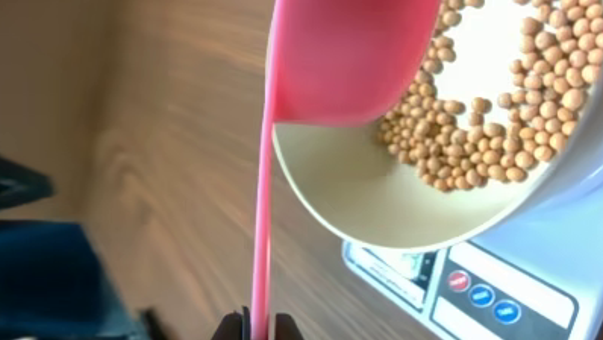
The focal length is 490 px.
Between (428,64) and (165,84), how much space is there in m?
0.475

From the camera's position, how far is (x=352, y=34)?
109 mm

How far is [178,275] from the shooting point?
1.935 ft

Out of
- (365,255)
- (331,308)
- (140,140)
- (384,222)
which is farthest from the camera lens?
(140,140)

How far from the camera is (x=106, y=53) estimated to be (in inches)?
34.17

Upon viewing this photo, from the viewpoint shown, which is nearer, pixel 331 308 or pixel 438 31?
pixel 438 31

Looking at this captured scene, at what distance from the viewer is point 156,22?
0.682m

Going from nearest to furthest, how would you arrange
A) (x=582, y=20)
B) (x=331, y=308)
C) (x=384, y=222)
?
(x=582, y=20), (x=384, y=222), (x=331, y=308)

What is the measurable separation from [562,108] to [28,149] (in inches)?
35.01

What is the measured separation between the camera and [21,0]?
768 mm

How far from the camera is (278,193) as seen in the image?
429mm

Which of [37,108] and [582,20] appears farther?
[37,108]

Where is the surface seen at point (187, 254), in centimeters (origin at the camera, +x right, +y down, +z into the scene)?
(-13.5, 9.9, 57.2)

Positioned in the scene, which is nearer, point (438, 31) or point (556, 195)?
point (556, 195)

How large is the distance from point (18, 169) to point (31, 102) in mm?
620

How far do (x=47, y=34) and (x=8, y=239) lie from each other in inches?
18.82

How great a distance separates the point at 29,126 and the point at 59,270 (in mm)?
401

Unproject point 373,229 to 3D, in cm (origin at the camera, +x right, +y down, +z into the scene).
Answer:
(3.1, 2.6, 21.8)

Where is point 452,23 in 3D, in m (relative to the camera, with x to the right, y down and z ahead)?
(0.070, -0.069, 0.235)

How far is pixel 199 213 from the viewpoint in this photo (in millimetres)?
551

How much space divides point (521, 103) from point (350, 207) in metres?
0.085

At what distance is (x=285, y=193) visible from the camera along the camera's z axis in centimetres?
42.1

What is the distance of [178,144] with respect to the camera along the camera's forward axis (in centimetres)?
60.5
